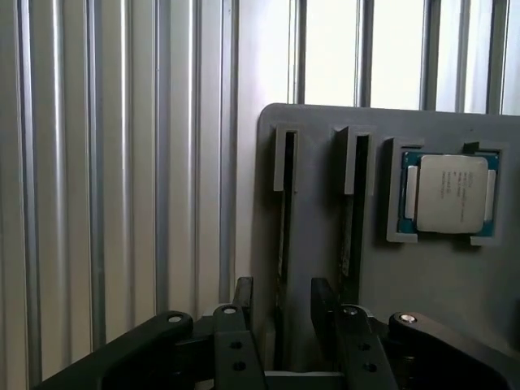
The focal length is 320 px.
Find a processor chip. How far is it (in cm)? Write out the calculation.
Pixel: (452, 180)
Edges: (449, 232), (454, 155)
Size in pixels = √((454 − 449)² + (232 − 155)²) = 77 px
Actual size ≈ 4.2 cm
Distance from the camera = focal length × actual size ÷ size in pixels = 320 × 4.2 ÷ 77 = 17.5 cm
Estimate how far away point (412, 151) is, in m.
0.174
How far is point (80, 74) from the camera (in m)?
0.191
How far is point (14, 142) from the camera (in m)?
0.193
